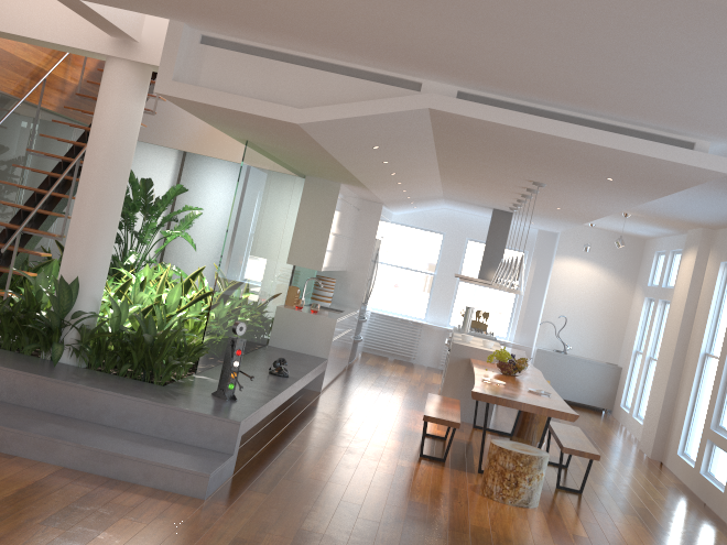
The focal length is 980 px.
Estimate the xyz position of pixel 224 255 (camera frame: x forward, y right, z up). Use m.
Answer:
(7.85, -1.10, 0.13)

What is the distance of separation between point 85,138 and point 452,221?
7302mm

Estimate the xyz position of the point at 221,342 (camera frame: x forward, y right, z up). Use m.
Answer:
(8.48, -1.21, -0.61)

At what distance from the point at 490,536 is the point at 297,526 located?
1376mm

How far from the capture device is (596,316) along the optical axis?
14.9 metres

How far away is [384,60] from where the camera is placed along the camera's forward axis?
5.55 meters

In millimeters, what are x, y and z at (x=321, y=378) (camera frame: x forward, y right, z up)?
(10671, -456, -1150)

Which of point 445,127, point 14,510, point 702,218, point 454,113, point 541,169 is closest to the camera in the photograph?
point 14,510

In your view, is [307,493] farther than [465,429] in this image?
No

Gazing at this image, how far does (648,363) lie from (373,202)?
430cm

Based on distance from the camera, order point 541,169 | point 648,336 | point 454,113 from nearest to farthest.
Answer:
point 454,113 < point 541,169 < point 648,336

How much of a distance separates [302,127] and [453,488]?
3101mm

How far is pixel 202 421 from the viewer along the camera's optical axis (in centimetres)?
637

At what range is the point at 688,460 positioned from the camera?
10.0m

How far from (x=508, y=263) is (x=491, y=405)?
1.58m

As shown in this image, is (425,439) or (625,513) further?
(425,439)

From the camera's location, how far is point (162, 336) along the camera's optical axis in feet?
23.2

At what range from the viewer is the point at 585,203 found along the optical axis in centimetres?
929

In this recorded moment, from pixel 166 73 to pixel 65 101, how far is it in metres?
4.44

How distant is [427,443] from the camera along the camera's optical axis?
29.6 ft

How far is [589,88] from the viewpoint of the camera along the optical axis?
16.5 feet

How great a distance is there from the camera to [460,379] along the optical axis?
10749 millimetres
